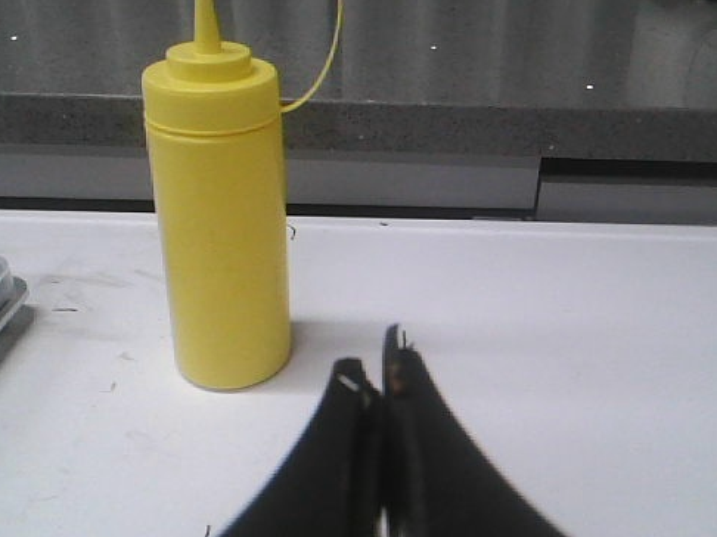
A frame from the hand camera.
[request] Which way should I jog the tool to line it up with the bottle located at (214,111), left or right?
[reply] Should be left.
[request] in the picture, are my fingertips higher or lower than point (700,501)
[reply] In the picture, the fingertips appear higher than point (700,501).
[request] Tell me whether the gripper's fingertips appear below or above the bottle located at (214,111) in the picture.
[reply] The gripper's fingertips appear below the bottle located at (214,111) in the picture.
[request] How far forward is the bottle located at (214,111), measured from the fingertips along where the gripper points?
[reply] 21 centimetres.
